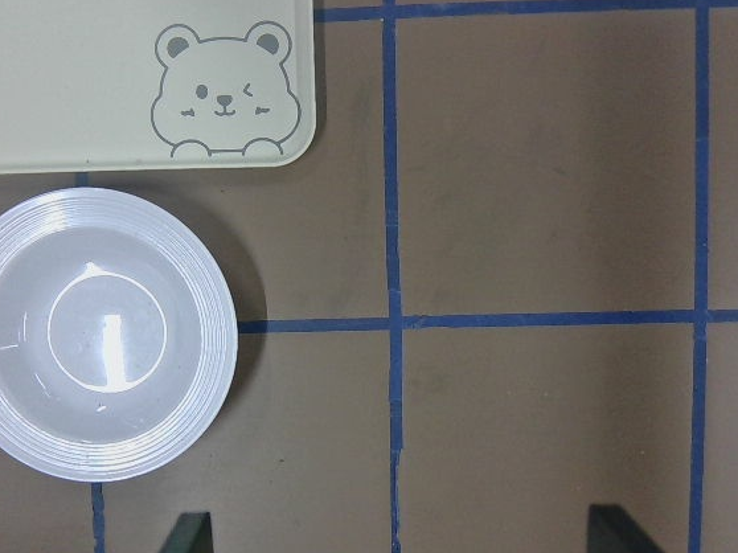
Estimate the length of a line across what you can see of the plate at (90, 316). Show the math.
True span ≈ 22.2 cm
Edges: (91, 188), (91, 480)
Span in the image = 480 − 188 = 292 px
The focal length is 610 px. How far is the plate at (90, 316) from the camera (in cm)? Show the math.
Depth = focal length × true span / span in the image = 610 × 22.2 / 292 = 46.4 cm
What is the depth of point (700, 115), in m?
0.465
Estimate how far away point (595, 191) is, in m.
0.472
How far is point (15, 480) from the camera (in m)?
0.500
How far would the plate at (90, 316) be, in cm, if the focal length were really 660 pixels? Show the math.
Depth = focal length × true span / span in the image = 660 × 22.2 / 292 = 50.2 cm
